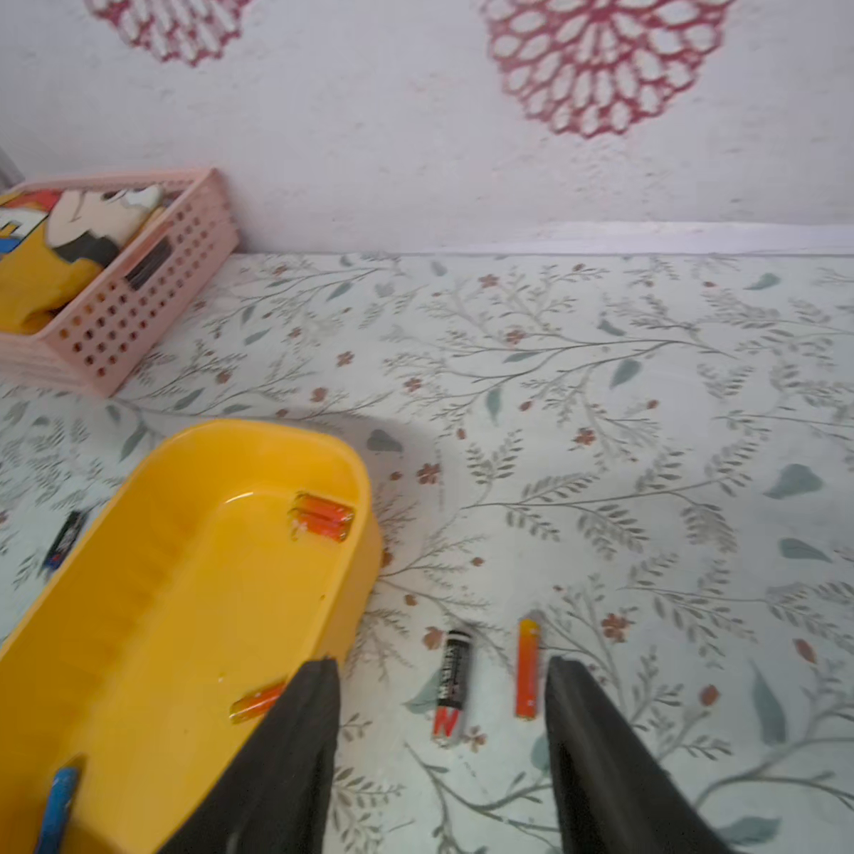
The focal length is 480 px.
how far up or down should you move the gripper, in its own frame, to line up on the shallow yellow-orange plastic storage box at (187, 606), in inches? down 5.9 inches
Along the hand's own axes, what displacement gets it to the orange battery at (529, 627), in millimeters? right 45 millimeters, down 116 millimeters and forward 117 millimeters
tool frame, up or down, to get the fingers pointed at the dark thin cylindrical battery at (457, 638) down
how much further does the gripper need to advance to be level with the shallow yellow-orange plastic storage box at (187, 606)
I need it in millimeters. 159 millimeters
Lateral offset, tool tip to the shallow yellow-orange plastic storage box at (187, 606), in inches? left 6.4 inches
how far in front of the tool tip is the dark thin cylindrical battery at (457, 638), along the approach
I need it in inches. 4.5 inches
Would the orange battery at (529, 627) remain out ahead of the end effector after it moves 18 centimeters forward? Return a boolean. false
